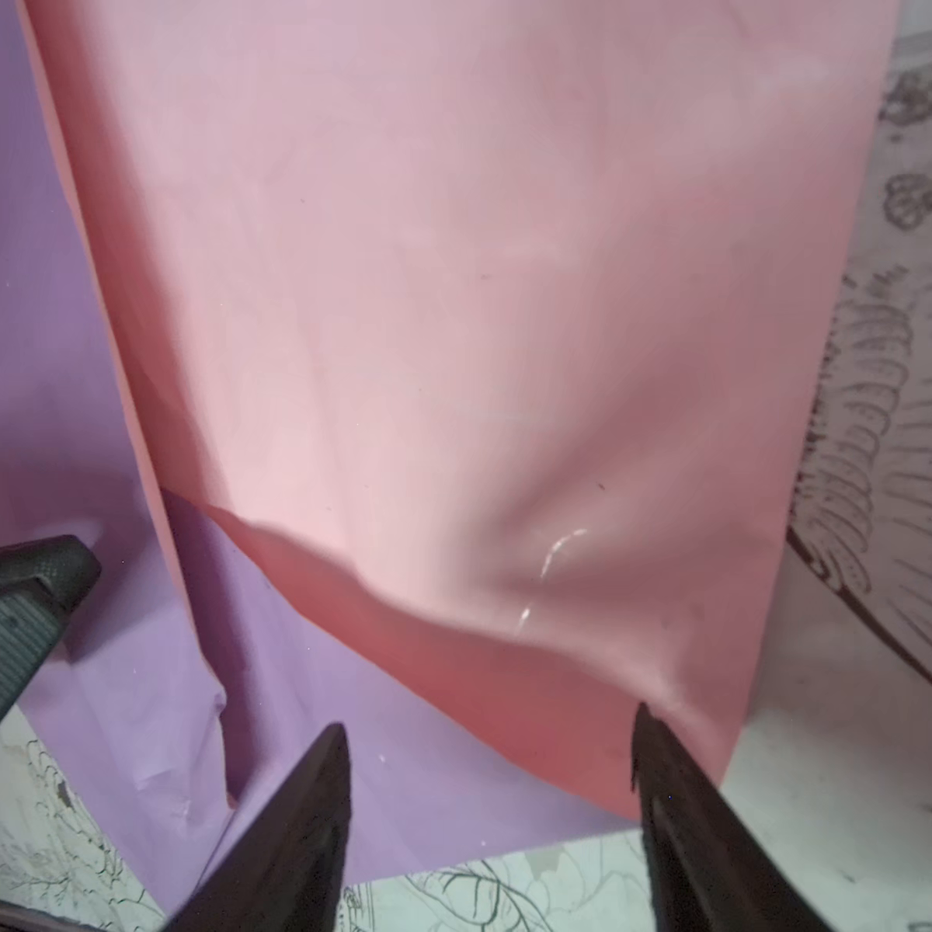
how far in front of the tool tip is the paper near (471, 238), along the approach Approximately 2 in.
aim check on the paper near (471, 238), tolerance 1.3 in No.
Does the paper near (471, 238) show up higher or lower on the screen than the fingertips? Higher.
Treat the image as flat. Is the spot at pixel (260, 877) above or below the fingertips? Below.
